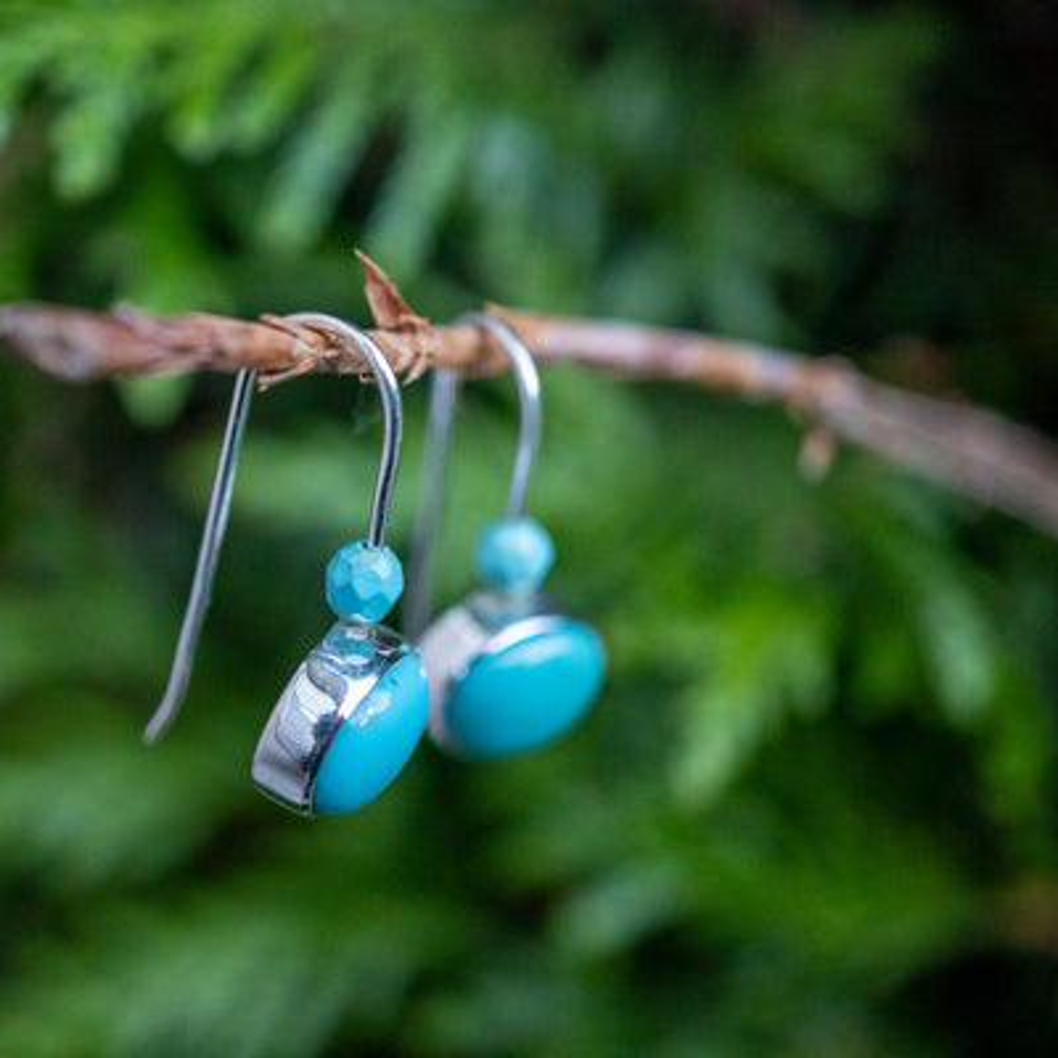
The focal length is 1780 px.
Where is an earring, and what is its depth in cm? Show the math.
Location: (350, 662)
Edges: (313, 313), (329, 810)
Span in pixels = √((329 - 313)² + (810 - 313)²) = 497 px
Physical span ≈ 2.8 cm
Depth = focal length × physical span / span in pixels = 1780 × 2.8 / 497 = 10.0 cm
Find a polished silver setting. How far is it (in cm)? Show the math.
Location: (321, 707)
Edges: (265, 794), (376, 625)
Span in pixels = √((376 - 265)² + (794 - 625)²) = 202 px
Physical span ≈ 1.1 cm
Depth = focal length × physical span / span in pixels = 1780 × 1.1 / 202 = 9.7 cm
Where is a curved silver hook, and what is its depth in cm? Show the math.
Location: (228, 488)
Edges: (144, 736), (371, 339)
Span in pixels = √((371 - 144)² + (736 - 339)²) = 457 px
Physical span ≈ 2.8 cm
Depth = focal length × physical span / span in pixels = 1780 × 2.8 / 457 = 10.9 cm
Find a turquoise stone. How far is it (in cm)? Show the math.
Location: (374, 741)
Edges: (324, 813), (421, 662)
Span in pixels = √((421 - 324)² + (813 - 662)²) = 179 px
Physical span ≈ 1.0 cm
Depth = focal length × physical span / span in pixels = 1780 × 1.0 / 179 = 9.9 cm
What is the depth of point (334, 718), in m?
0.099
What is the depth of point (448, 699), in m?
0.115
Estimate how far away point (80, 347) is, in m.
0.094
